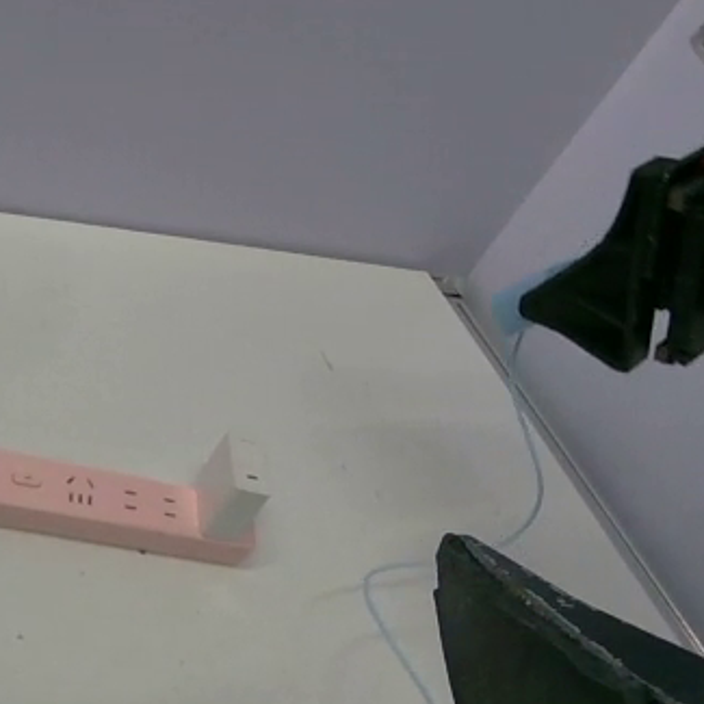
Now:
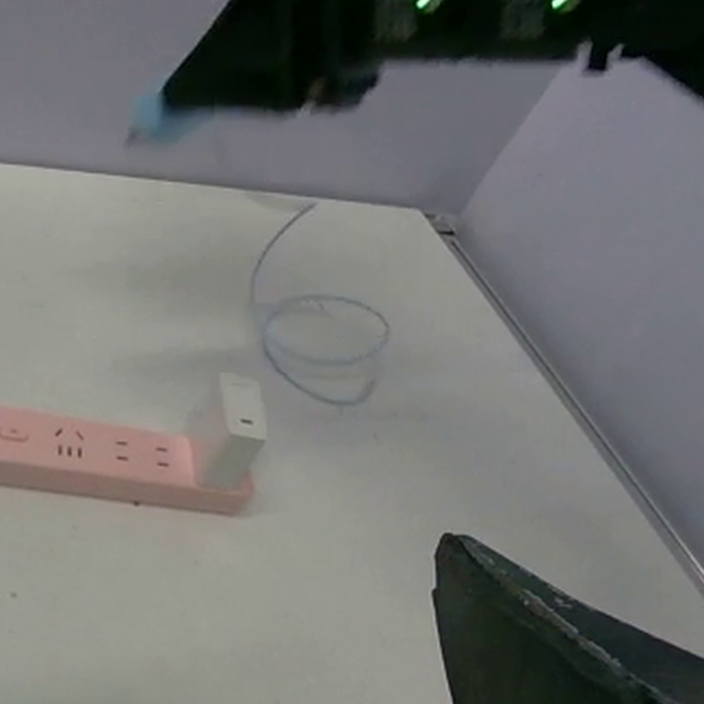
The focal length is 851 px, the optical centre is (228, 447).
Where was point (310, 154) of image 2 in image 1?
[324, 217]
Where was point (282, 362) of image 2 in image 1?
[289, 419]
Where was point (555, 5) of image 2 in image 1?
moved
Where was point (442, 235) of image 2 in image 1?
[449, 297]
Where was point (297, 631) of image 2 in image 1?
[294, 684]
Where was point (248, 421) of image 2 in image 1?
[254, 476]
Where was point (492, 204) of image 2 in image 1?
[500, 271]
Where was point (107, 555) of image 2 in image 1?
[112, 602]
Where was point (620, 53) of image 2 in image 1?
moved
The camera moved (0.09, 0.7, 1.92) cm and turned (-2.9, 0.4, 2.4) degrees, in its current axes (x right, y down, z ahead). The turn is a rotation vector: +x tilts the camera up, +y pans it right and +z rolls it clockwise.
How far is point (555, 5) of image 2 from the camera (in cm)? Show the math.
Same point in image 1: it moved, so can't triangulate
Estimated depth ~ 35.4 cm
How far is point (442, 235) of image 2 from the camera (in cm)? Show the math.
Same point in image 1: (449, 297)
Lens distortion: small
Corrected for the turn = (449, 297) rotated by (2.9, -0.4, -2.4) degrees = (438, 243)
Disparity in y = 243 - 235 = 8 px, too small to triangulate
Estimated depth ~ 103.1 cm
